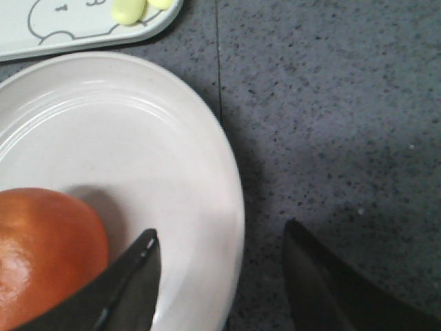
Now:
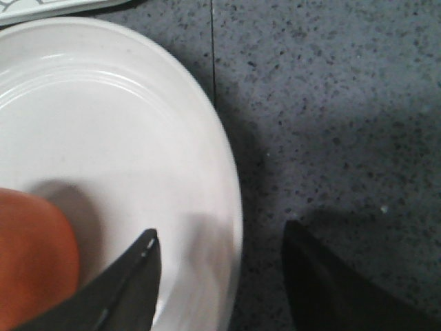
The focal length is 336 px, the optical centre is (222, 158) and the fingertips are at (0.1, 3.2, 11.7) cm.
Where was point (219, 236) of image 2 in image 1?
[225, 231]
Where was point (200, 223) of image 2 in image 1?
[209, 221]
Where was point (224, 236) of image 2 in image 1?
[230, 232]
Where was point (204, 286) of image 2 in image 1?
[212, 274]
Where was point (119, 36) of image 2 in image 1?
[141, 67]
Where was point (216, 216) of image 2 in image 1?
[222, 215]
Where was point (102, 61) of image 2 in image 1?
[127, 87]
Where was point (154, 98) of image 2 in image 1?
[170, 118]
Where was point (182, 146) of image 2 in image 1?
[194, 157]
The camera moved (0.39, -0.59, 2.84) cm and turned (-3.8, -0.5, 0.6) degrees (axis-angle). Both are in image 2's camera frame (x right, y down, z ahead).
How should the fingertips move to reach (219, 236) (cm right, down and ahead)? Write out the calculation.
In image 1: (225, 231)
Lens distortion: small
Corrected for the turn = (225, 231) rotated by (3.8, 0.5, -0.6) degrees = (229, 208)
Disparity in y = 208 - 236 = -28 px
Pixels from centre = 208 - 158 = 50 px
Depth = (focal length * move down - pixels from centre * move ahead) / disparity = (336 * (-0.59) - 50 * 2.84) / (-28) = (-198.24 - 142) / (-28) = -340.24 / (-28) = 12.2 cm
Right of the camera = (x - centre x) * depth / focal length = (219 - 222) * 12.2 / 336 = -0.1 cm
Down from the camera = (y - centre y) * depth / focal length = (236 - 158) * 12.2 / 336 = 2.8 cm
From the fingertips = (right, down, depth) - fingertips = (-0.1, 2.8, 12.2) - (0.1, 3.2, 11.7) = (-0.2, -0.4, 0.5) cm
If I closed now, would that point be between the fingertips? yes
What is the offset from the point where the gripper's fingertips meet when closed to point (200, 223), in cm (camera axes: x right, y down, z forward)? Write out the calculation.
In image 1: (209, 221)
Lens distortion: small
Corrected for the turn = (209, 221) rotated by (3.8, 0.5, -0.6) degrees = (213, 198)
Disparity in y = 198 - 223 = -25 px
Pixels from centre = 198 - 158 = 40 px
Depth = (focal length * move down - pixels from centre * move ahead) / disparity = (336 * (-0.59) - 40 * 2.84) / (-25) = (-198.24 - 113.6) / (-25) = -311.84 / (-25) = 12.5 cm
Right of the camera = (x - centre x) * depth / focal length = (200 - 222) * 12.5 / 336 = -0.8 cm
Down from the camera = (y - centre y) * depth / focal length = (223 - 158) * 12.5 / 336 = 2.4 cm
From the fingertips = (right, down, depth) - fingertips = (-0.8, 2.4, 12.5) - (0.1, 3.2, 11.7) = (-0.9, -0.8, 0.8) cm
If I closed now, would that point be between the fingertips? maybe
